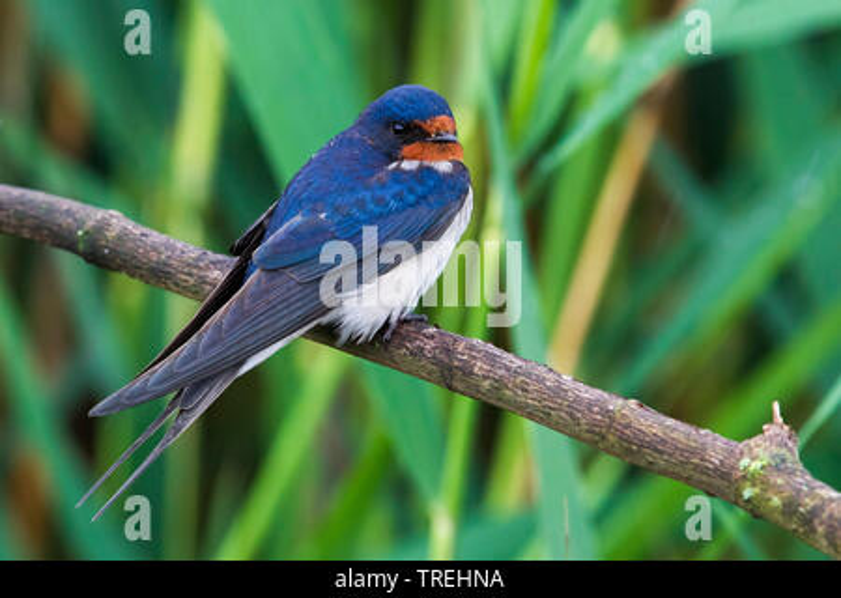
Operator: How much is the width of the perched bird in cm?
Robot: 5.4
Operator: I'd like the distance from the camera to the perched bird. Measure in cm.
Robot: 57.2
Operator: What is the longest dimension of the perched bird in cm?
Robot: 16.5
